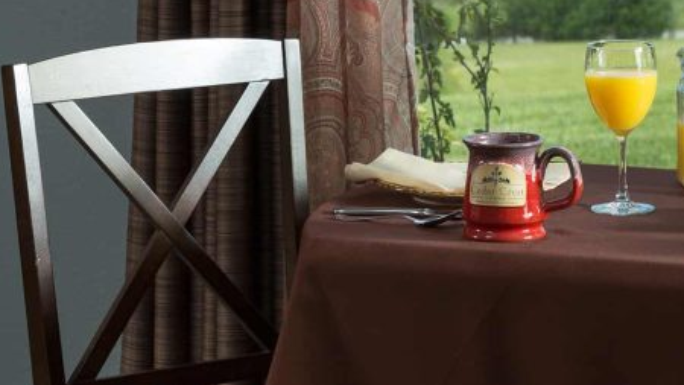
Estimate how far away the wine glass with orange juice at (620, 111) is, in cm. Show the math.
Edge pixels: (620, 40), (620, 217)
True size ~ 19.6 cm
Apparent size = 217 - 40 = 177 px
Focal length ~ 3230 px
Depth = focal length * true size / apparent size = 3230 * 19.6 / 177 = 357.7 cm
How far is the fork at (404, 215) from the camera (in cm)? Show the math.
Edge pixels: (334, 216), (461, 218)
True size ~ 14.0 cm
Apparent size = sqrt((461 - 334)**2 + (218 - 216)**2) = 127 px
Depth = focal length * true size / apparent size = 3230 * 14.0 / 127 = 356.1 cm
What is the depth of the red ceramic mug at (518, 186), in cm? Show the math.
Edge pixels: (464, 188), (583, 188)
True size ~ 12.6 cm
Apparent size = 583 - 464 = 119 px
Depth = focal length * true size / apparent size = 3230 * 12.6 / 119 = 342.0 cm
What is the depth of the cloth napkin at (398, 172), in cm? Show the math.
Edge pixels: (347, 165), (464, 186)
True size ~ 13.6 cm
Apparent size = sqrt((464 - 347)**2 + (186 - 165)**2) = 119 px
Depth = focal length * true size / apparent size = 3230 * 13.6 / 119 = 369.1 cm
